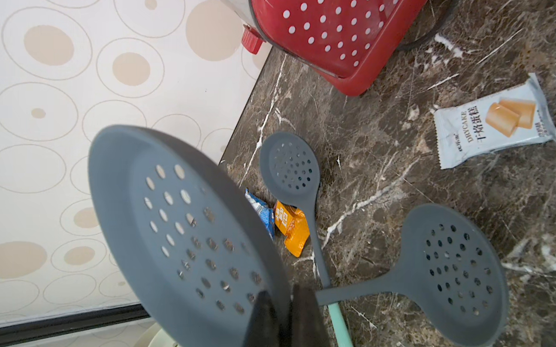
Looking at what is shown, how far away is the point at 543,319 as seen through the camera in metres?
0.215

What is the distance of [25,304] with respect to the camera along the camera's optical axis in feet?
2.349

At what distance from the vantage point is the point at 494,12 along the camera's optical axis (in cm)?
24.3

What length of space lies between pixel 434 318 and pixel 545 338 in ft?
0.238

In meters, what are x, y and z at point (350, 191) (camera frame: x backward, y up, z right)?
(-0.358, -0.019, 0.090)

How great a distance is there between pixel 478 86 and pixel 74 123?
59.9 cm

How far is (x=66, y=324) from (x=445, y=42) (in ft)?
3.242

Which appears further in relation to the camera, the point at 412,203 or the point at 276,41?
the point at 412,203

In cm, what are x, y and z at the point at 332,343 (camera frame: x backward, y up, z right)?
(-36.2, -18.6, 6.6)

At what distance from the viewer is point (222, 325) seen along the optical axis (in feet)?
0.431

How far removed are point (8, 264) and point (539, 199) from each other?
34.41 inches

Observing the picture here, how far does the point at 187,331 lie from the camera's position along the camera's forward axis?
13.9 centimetres

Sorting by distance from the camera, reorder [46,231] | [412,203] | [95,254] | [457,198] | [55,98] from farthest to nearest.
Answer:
[95,254] > [46,231] > [55,98] > [412,203] > [457,198]

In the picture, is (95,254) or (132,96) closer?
(132,96)

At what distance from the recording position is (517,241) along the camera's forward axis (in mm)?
227

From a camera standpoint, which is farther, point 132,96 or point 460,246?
point 132,96

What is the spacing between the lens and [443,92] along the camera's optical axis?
27.5 centimetres

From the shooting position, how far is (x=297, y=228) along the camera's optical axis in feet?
1.351

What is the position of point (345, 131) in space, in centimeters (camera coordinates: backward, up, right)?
(-36.9, 5.2, 8.9)

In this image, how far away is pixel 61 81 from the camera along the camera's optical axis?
460mm

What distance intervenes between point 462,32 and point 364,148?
5.84 inches

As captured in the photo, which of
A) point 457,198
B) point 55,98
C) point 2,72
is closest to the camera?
point 457,198

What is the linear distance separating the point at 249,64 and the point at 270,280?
549 millimetres
